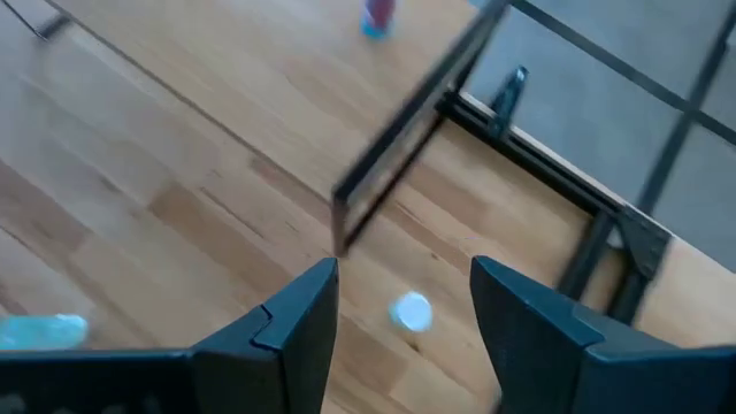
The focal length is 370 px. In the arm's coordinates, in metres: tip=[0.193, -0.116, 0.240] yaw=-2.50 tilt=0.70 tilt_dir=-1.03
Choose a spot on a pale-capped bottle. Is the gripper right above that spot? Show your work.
Pale-capped bottle: at (411, 311)
Where the gripper would land: (363, 316)
Error right in the image ≈ 0.035 m
Error up in the image ≈ 0.001 m
Image right, in the arm's axes = (cos(yaw), sin(yaw)) = (cos(-2.50), sin(-2.50)) = (-0.801, -0.598)
Image up, in the arm's axes = (-sin(yaw), cos(yaw)) = (0.598, -0.801)
Move = error right × image right + error up × image up = 0.035 × (-0.801, -0.598) + 0.001 × (0.598, -0.801) = (-0.027, -0.022) m
New position = tip + move = (0.193, -0.116) + (-0.027, -0.022) = (0.166, -0.138) m
Distance to move = √((-0.027)² + (-0.022)²) = 0.035 m
Lined up (within 0.02 m)? 0.035 ≥ 0.02, so no
